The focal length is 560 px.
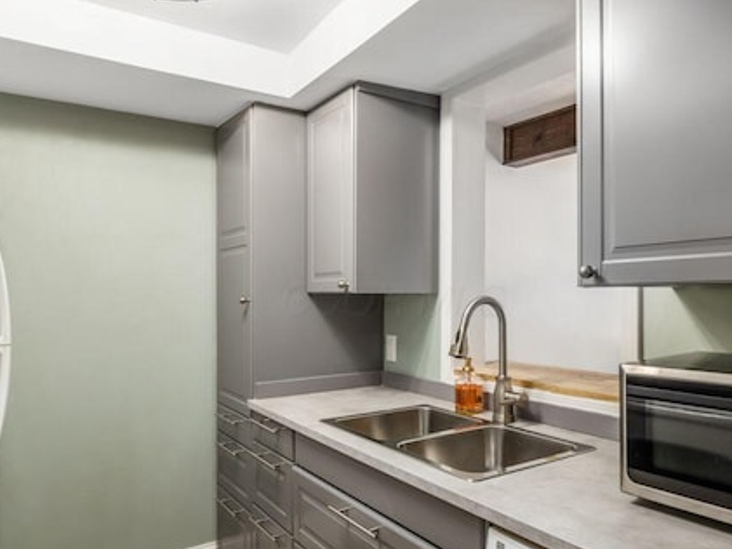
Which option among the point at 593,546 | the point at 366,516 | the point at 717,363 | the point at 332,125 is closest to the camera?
the point at 593,546

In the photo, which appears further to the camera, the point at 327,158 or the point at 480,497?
the point at 327,158

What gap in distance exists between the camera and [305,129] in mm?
2535

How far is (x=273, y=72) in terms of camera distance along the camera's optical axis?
7.67 feet

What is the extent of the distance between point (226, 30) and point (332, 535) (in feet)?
6.05

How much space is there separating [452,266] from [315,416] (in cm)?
82

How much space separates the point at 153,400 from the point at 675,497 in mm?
2220

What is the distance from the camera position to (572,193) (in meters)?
3.45

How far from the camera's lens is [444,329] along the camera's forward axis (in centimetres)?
229

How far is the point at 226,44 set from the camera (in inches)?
87.8

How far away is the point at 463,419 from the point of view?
6.42 ft

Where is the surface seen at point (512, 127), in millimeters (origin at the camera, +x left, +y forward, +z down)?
(-952, 3612, -949)

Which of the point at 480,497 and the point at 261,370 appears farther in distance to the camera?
the point at 261,370

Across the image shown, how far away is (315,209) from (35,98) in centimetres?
123

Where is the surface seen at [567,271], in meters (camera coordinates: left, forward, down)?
(-1.27, 3.44, -0.01)

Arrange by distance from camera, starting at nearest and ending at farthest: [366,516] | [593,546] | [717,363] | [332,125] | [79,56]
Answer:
[593,546] → [717,363] → [366,516] → [79,56] → [332,125]

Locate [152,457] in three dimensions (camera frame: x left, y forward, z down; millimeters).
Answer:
(978, 2570, 845)

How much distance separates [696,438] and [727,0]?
0.81m

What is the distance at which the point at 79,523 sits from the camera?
2.42 metres

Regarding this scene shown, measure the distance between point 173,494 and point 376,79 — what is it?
206 cm

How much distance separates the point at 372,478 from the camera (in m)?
1.52

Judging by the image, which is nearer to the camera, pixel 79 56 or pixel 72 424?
pixel 79 56

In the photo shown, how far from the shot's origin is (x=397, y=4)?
165cm
